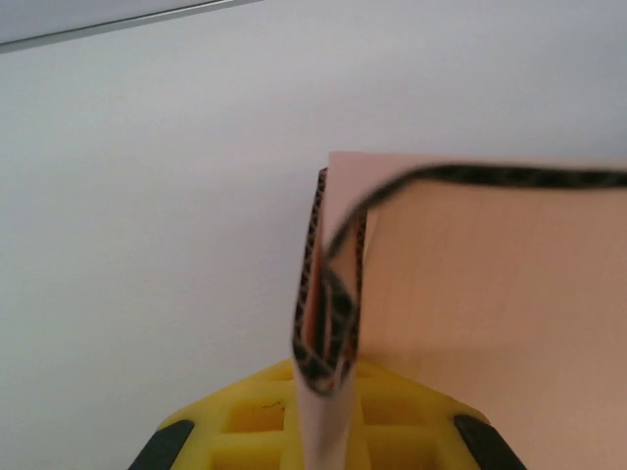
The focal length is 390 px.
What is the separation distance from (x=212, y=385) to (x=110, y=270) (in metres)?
0.099

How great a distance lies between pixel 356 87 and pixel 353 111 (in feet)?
0.085

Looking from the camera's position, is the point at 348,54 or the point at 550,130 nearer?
the point at 550,130

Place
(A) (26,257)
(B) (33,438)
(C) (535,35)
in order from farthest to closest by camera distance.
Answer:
(C) (535,35) → (A) (26,257) → (B) (33,438)

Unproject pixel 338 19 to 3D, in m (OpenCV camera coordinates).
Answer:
(0.025, -0.196, 0.346)

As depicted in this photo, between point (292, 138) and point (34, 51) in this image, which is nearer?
point (292, 138)

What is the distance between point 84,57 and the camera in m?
0.339

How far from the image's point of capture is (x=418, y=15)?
343mm

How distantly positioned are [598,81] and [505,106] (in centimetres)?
7.9

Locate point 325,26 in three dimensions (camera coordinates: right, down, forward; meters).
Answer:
(0.013, -0.186, 0.342)

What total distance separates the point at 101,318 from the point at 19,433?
66mm

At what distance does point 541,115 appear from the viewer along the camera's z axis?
0.280 m

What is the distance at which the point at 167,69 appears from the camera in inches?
12.82

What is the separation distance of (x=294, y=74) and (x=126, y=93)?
0.455 feet

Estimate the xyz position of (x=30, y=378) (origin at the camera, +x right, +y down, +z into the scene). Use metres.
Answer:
(-0.154, 0.079, 0.209)

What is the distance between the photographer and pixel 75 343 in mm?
217

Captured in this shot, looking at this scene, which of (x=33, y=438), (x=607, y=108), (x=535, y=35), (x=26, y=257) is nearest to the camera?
(x=33, y=438)

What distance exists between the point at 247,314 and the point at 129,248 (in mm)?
91

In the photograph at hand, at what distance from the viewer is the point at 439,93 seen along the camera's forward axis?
0.295 m

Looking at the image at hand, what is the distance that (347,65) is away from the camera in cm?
31.6

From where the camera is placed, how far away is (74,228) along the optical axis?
0.832 ft

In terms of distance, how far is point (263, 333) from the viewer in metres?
0.214

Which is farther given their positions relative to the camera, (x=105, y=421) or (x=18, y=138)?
(x=18, y=138)
